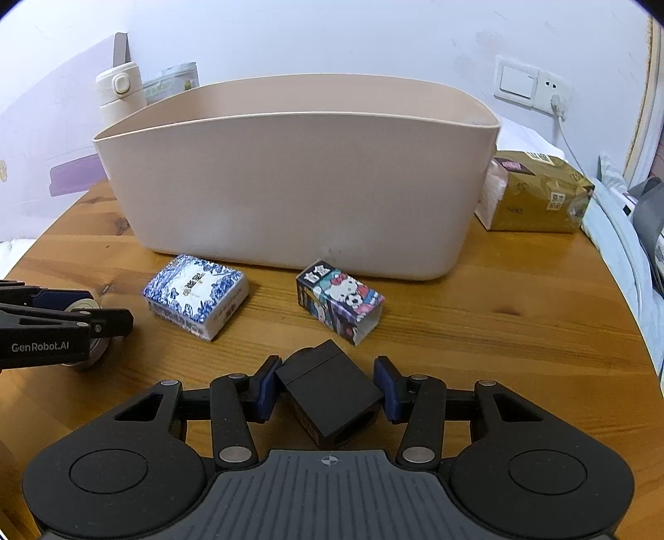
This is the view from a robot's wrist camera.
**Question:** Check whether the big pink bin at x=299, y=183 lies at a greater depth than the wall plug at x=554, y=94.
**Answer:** Nope

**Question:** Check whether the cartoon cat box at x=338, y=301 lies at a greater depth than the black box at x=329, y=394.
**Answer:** Yep

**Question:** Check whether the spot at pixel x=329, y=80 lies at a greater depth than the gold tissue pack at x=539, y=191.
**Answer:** Yep

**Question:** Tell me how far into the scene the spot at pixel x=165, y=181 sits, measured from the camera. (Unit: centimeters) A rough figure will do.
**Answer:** 17 cm

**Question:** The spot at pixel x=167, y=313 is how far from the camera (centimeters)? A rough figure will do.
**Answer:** 18 cm

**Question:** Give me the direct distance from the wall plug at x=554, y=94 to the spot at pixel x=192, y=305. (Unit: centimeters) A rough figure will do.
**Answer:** 70 cm

